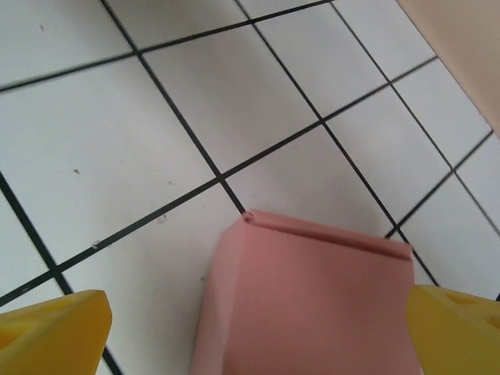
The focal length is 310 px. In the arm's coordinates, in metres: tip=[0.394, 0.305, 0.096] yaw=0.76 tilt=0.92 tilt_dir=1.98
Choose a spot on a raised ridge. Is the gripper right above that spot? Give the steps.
Raised ridge: at (328, 230)
Where the gripper would land: (193, 310)
Gap right in the image ≈ 0.059 m
Gap up in the image ≈ 0.038 m
Image right, in the arm's axes = (cos(yaw), sin(yaw)) = (cos(0.76), sin(0.76)) = (0.725, 0.689)
Image up, in the arm's axes = (-sin(yaw), cos(yaw)) = (-0.689, 0.725)
Move = gap right × image right + gap up × image up = 0.059 × (0.725, 0.689) + 0.038 × (-0.689, 0.725) = (0.017, 0.068) m
Target = tip + move = (0.394, 0.305) + (0.017, 0.068) = (0.411, 0.373) m
Length of the move = √(0.017² + 0.068²) = 0.070 m
Lined up (within 0.02 m)? 0.070 ≥ 0.02, so no
